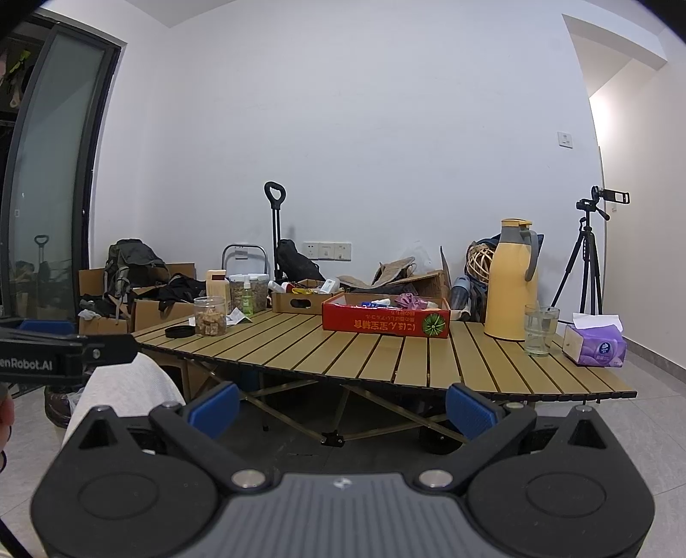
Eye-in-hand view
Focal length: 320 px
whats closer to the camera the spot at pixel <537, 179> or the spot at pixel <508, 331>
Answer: The spot at pixel <508, 331>.
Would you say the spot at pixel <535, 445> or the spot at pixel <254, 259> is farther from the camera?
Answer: The spot at pixel <254, 259>.
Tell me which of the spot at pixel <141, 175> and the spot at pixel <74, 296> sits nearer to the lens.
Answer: The spot at pixel <74, 296>.
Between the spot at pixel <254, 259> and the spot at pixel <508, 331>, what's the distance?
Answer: Around 4.6ft.
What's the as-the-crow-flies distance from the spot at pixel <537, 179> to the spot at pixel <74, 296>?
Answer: Around 9.0ft.
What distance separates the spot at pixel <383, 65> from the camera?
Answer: Around 4.5ft.
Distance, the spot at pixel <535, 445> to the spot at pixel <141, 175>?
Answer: Around 8.3ft.
